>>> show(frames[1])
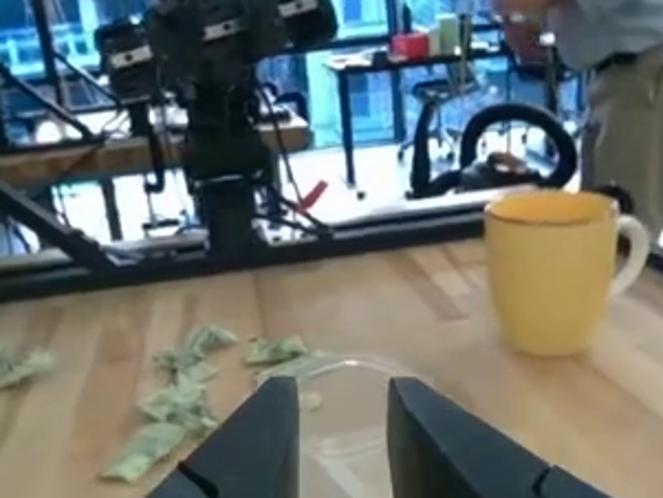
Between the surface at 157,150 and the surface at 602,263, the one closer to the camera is the surface at 602,263.
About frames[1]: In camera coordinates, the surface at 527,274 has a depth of 19.2 inches.
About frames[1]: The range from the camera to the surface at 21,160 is 65.5 inches.
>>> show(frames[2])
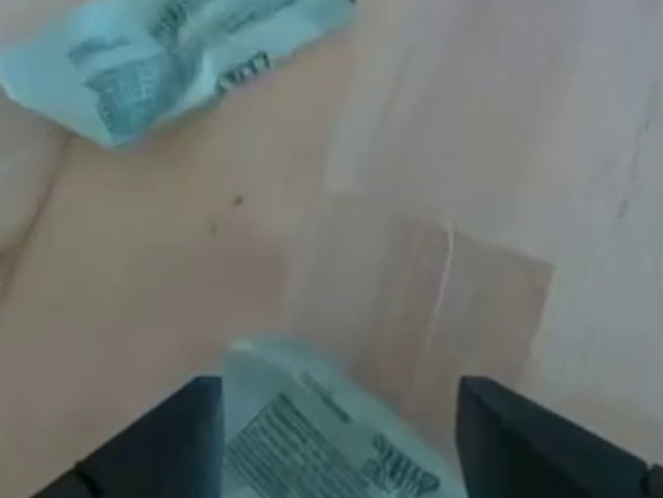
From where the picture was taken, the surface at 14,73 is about 4.8 inches away.
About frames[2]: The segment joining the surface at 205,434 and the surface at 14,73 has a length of 2.9 inches.
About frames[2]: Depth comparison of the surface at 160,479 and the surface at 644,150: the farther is the surface at 644,150.
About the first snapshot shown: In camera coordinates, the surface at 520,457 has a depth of 3.1 inches.
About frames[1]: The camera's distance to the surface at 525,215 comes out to 21.0 inches.
